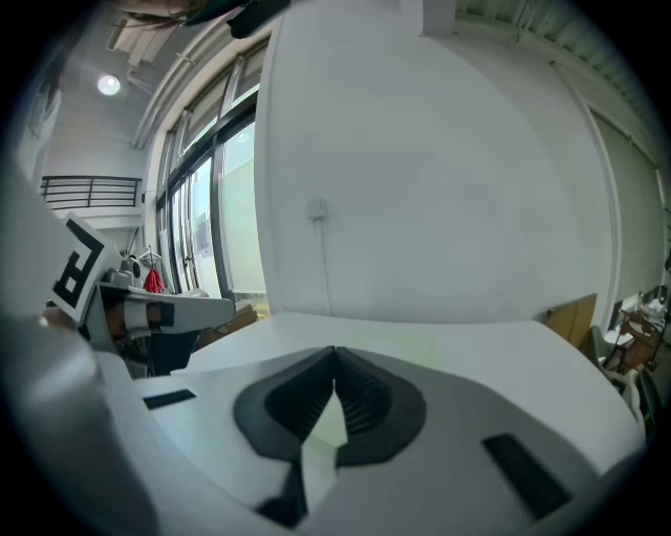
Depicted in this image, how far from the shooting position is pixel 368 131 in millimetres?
565

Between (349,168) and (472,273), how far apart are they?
2.205 feet

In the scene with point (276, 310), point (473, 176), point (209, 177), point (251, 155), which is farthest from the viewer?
point (209, 177)

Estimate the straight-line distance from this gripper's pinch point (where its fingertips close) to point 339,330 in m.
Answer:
0.503

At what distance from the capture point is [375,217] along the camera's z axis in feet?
2.022

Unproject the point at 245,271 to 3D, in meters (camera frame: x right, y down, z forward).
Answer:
(-0.898, 0.050, 1.367)

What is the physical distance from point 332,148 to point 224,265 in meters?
1.541

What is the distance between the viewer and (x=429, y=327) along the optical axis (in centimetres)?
50.2

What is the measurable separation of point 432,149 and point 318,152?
1.670 feet

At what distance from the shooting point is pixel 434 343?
1.335 ft

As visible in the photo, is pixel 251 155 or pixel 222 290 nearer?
pixel 251 155

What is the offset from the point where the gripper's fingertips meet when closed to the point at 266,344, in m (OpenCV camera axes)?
(-0.256, 0.229, 0.393)

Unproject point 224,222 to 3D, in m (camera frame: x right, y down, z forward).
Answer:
(-1.203, -0.460, 1.397)

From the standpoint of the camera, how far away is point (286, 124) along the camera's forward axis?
2.230 ft

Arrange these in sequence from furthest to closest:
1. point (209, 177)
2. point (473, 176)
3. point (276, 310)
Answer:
1. point (209, 177)
2. point (276, 310)
3. point (473, 176)

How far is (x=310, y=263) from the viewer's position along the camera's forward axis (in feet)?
2.440

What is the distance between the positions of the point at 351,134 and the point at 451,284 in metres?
0.776

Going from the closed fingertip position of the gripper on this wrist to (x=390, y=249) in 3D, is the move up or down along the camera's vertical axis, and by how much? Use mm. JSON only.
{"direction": "up", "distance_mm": 120}

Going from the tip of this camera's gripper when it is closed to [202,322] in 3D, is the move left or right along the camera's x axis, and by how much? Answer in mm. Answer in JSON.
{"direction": "left", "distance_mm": 122}

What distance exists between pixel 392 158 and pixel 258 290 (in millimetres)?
1409

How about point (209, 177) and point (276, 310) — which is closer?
point (276, 310)

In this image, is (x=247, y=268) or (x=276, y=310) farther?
(x=247, y=268)

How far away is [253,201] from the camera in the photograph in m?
1.219

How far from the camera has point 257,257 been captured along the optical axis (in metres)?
1.277

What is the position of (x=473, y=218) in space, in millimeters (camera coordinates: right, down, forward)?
(514, -187, 488)

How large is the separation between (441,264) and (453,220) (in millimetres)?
177

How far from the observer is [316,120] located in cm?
62.8
